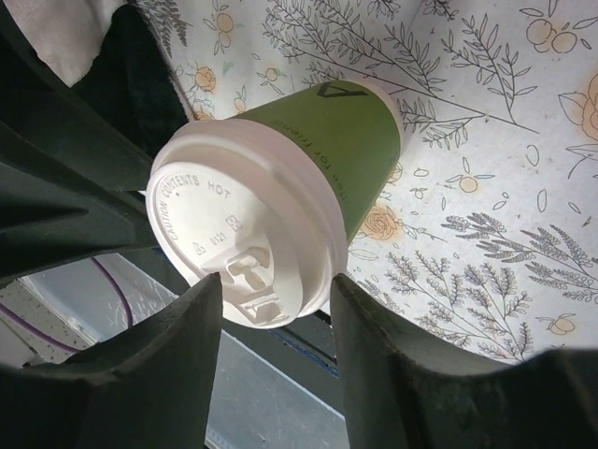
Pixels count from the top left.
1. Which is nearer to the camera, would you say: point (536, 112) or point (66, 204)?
point (66, 204)
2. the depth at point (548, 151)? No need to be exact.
8 in
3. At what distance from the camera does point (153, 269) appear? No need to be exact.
19 in
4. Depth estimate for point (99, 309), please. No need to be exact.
27 in
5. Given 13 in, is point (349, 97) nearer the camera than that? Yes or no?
yes
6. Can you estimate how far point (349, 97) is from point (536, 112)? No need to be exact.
3 in
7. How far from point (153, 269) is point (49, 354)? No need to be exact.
86 in
